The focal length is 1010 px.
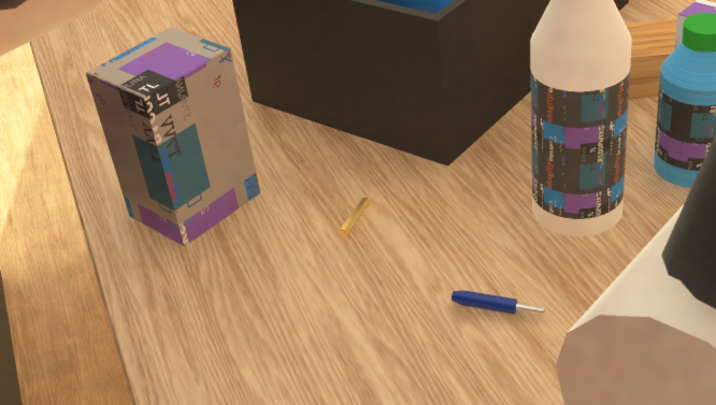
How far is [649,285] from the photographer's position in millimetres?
320

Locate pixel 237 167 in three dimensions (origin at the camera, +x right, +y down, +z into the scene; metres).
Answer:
(-0.086, -0.025, 0.723)

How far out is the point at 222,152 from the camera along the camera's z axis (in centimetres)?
70.7

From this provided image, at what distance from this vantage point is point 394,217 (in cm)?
71.1

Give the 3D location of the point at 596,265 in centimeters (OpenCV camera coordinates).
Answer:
(15.2, 4.1, 64.7)

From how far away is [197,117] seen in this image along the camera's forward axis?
67.8 cm

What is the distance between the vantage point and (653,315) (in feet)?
0.995

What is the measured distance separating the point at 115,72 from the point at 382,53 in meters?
0.190

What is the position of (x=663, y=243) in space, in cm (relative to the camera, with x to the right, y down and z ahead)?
(10.3, 1.4, 34.0)

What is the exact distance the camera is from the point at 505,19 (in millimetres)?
757

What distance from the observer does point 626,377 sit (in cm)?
32.4

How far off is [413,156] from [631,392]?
0.456 m

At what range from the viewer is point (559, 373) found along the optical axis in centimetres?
34.6

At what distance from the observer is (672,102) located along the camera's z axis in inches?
26.47
